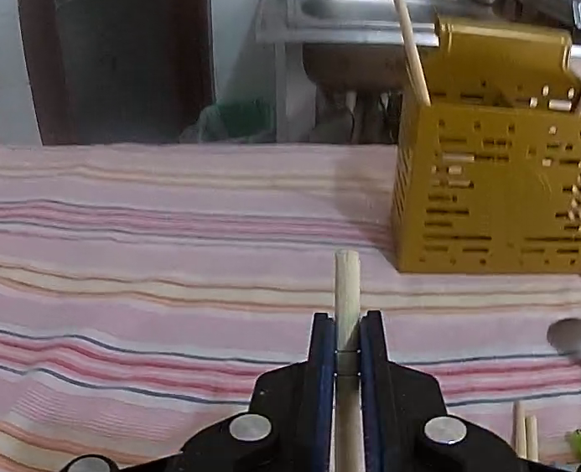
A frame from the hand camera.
distance from camera to point [492, 153]: 306 millimeters
depth to point [282, 14]: 1079 millimeters
depth reading for point [561, 341]: 293 millimeters
point [547, 400] / point [413, 238] distance: 143 millimeters
